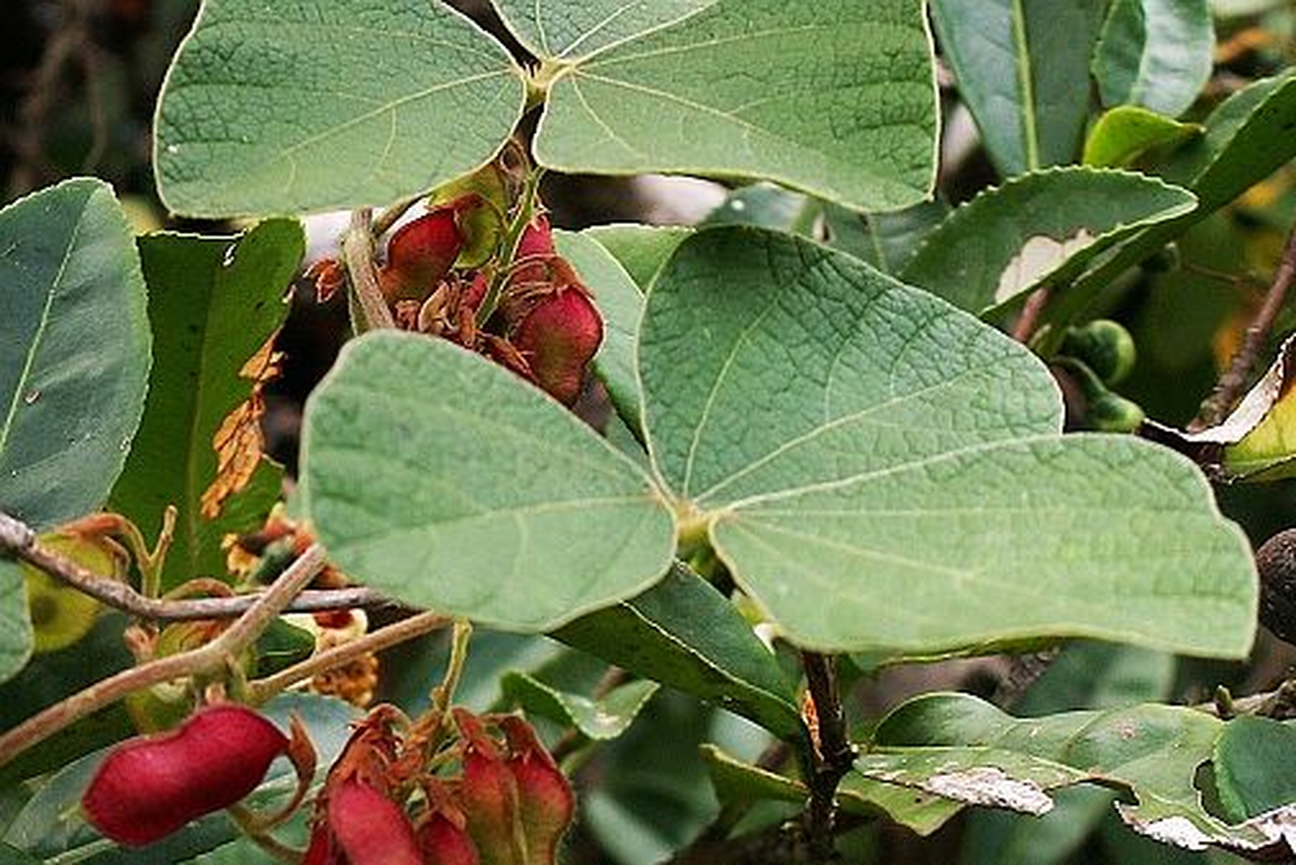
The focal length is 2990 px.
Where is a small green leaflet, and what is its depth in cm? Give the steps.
Pixel: (473, 488)
Opposite edges: (309, 409), (658, 578)
Apparent span = √((658 − 309)² + (578 − 409)²) = 388 px
Actual span ≈ 4.3 cm
Distance = focal length × actual span ÷ apparent span = 2990 × 4.3 ÷ 388 = 33.1 cm
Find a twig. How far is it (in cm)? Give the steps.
Pixel: (825, 750)
Opposite edges: (825, 655), (825, 861)
Apparent span = 861 − 655 = 206 px
Actual span ≈ 3.1 cm
Distance = focal length × actual span ÷ apparent span = 2990 × 3.1 ÷ 206 = 45.0 cm
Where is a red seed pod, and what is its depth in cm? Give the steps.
Pixel: (180, 773)
Opposite edges: (88, 817), (278, 730)
Apparent span = √((278 − 88)² + (817 − 730)²) = 209 px
Actual span ≈ 2.5 cm
Distance = focal length × actual span ÷ apparent span = 2990 × 2.5 ÷ 209 = 35.8 cm
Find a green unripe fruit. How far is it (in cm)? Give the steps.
Pixel: (62, 599)
Opposite edges: (44, 650), (85, 540)
Apparent span = √((85 − 44)² + (650 − 540)²) = 117 px
Actual span ≈ 1.6 cm
Distance = focal length × actual span ÷ apparent span = 2990 × 1.6 ÷ 117 = 40.9 cm
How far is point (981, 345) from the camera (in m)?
0.400
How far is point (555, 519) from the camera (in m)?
0.338
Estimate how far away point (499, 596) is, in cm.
32.6
